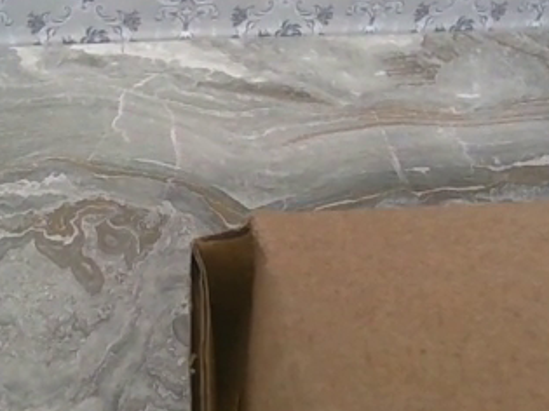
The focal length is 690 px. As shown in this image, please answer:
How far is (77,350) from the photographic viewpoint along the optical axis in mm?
245

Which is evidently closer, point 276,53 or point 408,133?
point 408,133

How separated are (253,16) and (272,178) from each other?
13.4 cm

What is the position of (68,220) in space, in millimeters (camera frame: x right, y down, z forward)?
(-88, 6, 286)

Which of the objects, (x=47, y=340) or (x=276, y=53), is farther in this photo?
(x=276, y=53)

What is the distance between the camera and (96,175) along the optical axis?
0.31 m

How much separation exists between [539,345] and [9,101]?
0.31 metres

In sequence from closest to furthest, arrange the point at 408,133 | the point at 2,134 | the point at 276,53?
the point at 2,134, the point at 408,133, the point at 276,53

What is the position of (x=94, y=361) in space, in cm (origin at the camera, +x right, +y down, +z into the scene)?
(-6.6, 5.7, 24.3)

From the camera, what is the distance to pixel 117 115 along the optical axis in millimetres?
334

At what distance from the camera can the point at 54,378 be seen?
0.775ft

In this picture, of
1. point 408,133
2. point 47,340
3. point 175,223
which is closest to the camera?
point 47,340

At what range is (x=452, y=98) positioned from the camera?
38.1cm

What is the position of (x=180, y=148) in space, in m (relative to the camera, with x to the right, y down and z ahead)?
(-0.045, -0.026, 0.325)

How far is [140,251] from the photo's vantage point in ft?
0.92

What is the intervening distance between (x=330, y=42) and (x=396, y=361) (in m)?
0.35

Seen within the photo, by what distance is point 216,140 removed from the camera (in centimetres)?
33.2

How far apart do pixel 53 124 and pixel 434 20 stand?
25.1 cm

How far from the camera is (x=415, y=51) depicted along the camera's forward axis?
40.5 cm

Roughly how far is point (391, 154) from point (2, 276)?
0.627 feet

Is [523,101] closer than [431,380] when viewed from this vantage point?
No

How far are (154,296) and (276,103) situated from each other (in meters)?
0.14

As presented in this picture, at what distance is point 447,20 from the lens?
1.476 feet
